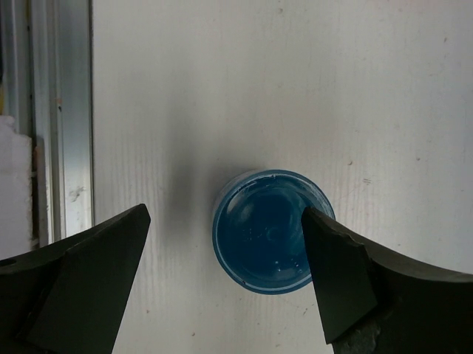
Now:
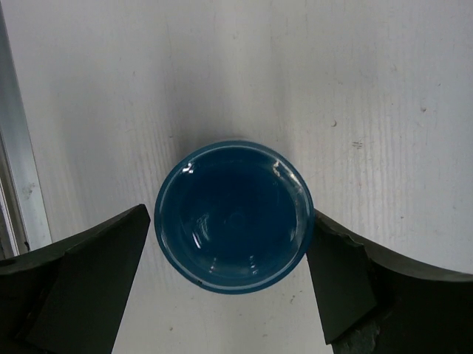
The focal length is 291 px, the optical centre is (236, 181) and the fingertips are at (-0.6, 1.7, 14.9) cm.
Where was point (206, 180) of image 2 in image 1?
[252, 200]
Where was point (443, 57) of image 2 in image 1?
[432, 121]
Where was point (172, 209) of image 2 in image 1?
[226, 221]
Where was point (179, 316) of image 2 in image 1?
[202, 323]
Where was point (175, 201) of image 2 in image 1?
[229, 215]
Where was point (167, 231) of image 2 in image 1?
[220, 239]
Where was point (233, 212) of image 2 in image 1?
[272, 226]
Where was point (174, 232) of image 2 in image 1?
[225, 240]
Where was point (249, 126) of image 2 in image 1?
[282, 158]
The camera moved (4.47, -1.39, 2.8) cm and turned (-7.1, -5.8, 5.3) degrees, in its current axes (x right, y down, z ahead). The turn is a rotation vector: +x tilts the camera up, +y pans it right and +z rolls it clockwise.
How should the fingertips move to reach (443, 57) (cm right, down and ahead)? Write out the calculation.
Match in image 1: (432, 121)
Lens distortion: small
Without the rotation = (432, 121) rotated by (7.1, 5.8, -5.3) degrees = (478, 54)
Shift in x = 478 - 443 = 35 px
Pixels from centre = 478 - 236 = 242 px
Depth = (focal length * move right - pixels from centre * move ahead) / shift = (291 * 4.47 - 242 * 2.8) / 35 = (1300.77 - 677.6) / 35 = 623.17 / 35 = 17.8 cm
Right of the camera ~ 12.8 cm
Down from the camera ~ -7.7 cm
From the fingertips = (right, down, depth) - fingertips = (12.8, -7.7, 17.8) - (-0.6, 1.7, 14.9) = (13.4, -9.4, 2.9) cm
Between the fingers? no
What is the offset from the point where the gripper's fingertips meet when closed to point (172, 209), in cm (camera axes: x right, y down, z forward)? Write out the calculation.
Match in image 1: (226, 221)
Lens distortion: small
Without the rotation = (226, 221) rotated by (7.1, 5.8, -5.3) degrees = (257, 184)
Shift in x = 257 - 172 = 85 px
Pixels from centre = 257 - 236 = 21 px
Depth = (focal length * move right - pixels from centre * move ahead) / shift = (291 * 4.47 - 21 * 2.8) / 85 = (1300.77 - 58.8) / 85 = 1241.97 / 85 = 14.6 cm
Right of the camera = (x - centre x) * depth / focal length = (172 - 236) * 14.6 / 291 = -3.2 cm
Down from the camera = (y - centre y) * depth / focal length = (209 - 181) * 14.6 / 291 = 1.4 cm
From the fingertips = (right, down, depth) - fingertips = (-3.2, 1.4, 14.6) - (-0.6, 1.7, 14.9) = (-2.6, -0.3, -0.3) cm
Between the fingers? maybe
